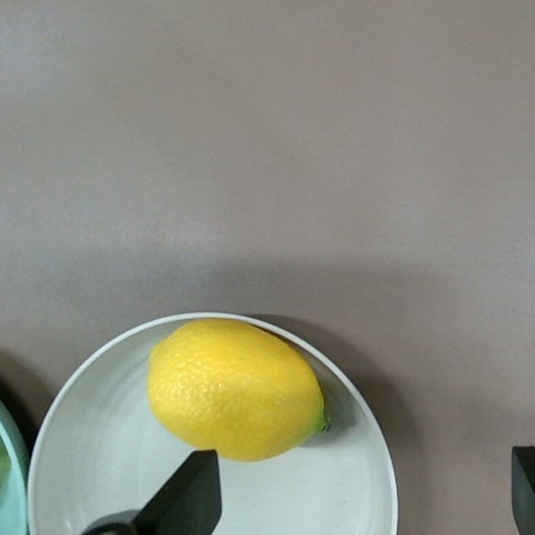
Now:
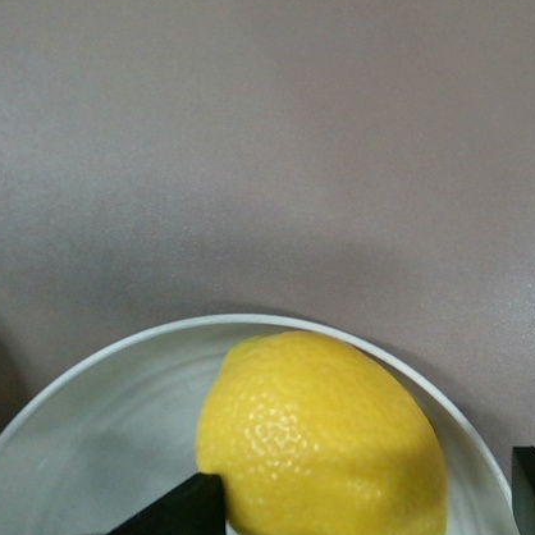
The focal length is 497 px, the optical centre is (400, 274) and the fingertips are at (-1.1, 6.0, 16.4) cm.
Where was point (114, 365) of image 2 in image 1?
[103, 363]
